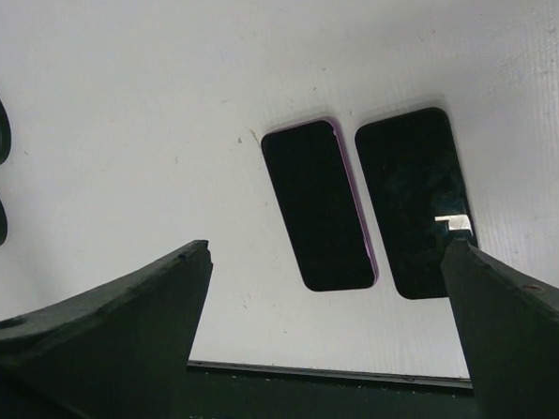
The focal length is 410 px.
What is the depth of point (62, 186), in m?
0.473
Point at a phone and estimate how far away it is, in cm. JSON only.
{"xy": [303, 147], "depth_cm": 33.0}
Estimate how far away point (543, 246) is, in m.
0.289
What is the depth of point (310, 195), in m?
0.341
